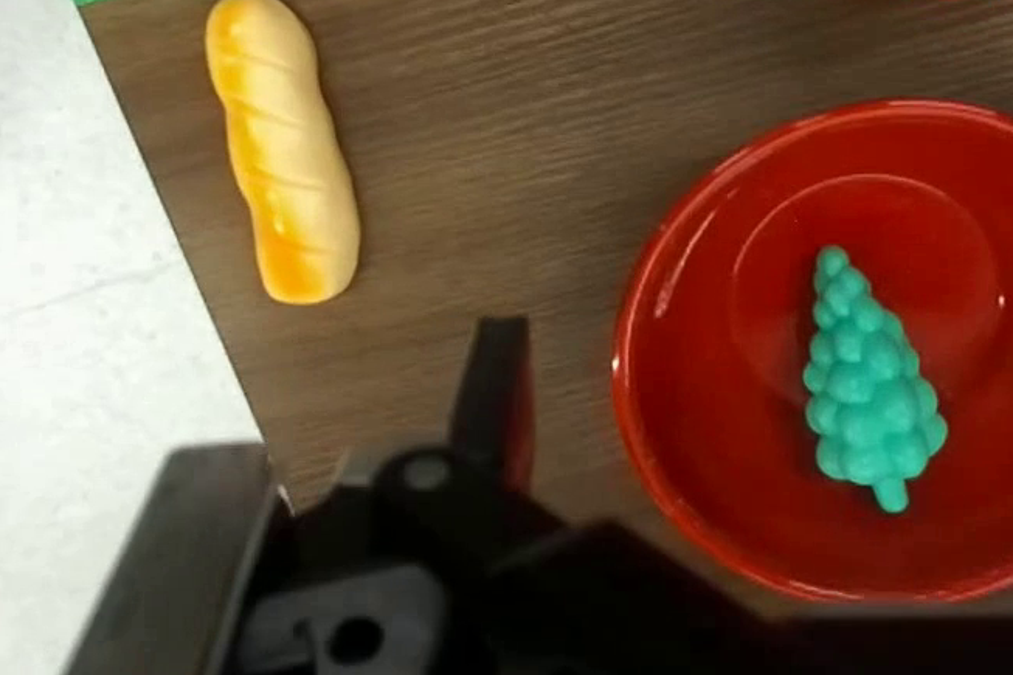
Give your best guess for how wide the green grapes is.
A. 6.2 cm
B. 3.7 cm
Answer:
B
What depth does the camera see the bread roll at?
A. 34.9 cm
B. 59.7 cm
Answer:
A
